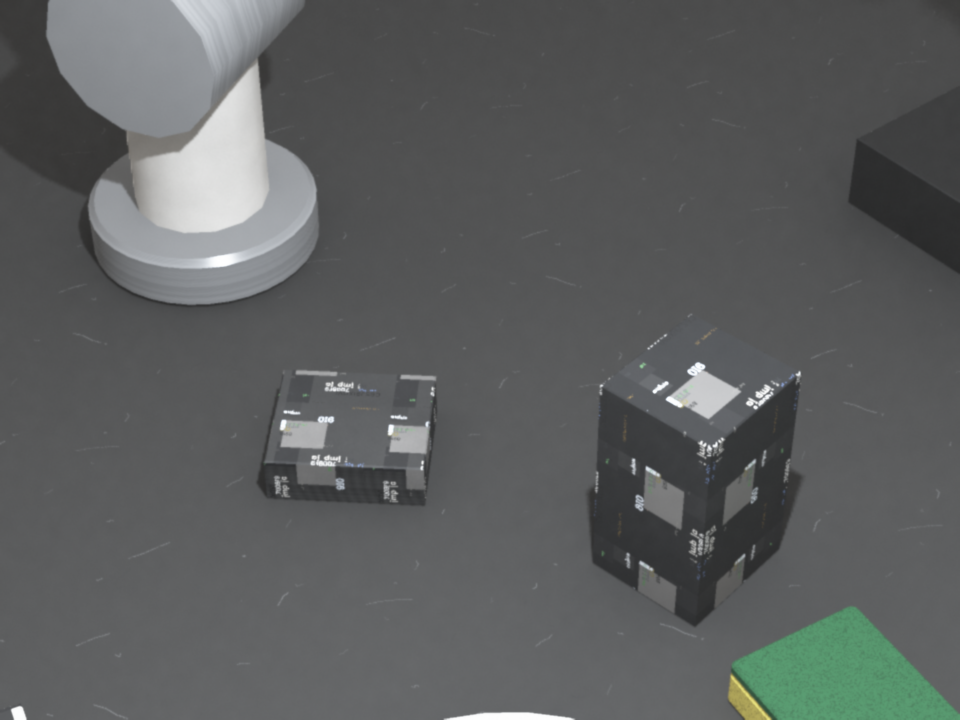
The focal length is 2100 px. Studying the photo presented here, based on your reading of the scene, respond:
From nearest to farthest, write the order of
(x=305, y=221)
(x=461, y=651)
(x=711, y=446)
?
(x=711, y=446), (x=461, y=651), (x=305, y=221)

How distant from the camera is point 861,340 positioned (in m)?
1.214

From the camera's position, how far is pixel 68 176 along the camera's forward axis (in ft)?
4.395

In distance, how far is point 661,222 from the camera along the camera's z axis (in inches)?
51.16

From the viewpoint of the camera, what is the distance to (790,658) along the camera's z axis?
0.999m

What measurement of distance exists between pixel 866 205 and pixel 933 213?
56 mm

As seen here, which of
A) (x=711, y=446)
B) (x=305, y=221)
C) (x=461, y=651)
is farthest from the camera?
(x=305, y=221)

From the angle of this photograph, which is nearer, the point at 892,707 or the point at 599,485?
the point at 892,707

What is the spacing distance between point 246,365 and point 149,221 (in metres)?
0.115

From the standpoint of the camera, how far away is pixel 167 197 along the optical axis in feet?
4.017

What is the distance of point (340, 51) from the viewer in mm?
1447

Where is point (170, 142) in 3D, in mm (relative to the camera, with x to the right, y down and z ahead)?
(-176, -124, 1195)

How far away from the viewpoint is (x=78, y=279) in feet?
4.136

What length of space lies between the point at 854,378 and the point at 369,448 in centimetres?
28.5

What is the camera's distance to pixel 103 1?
1.125 meters

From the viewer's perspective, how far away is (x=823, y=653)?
3.285ft

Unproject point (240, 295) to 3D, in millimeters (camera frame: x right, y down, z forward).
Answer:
(-141, -38, 1239)

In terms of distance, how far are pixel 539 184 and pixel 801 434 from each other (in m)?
0.271

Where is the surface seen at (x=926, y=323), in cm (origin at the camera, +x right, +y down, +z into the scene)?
(26.1, -2.1, 122.5)

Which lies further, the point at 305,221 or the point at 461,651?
the point at 305,221

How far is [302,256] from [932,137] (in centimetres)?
39.1

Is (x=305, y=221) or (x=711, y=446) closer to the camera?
(x=711, y=446)

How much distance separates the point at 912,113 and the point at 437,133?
0.305m
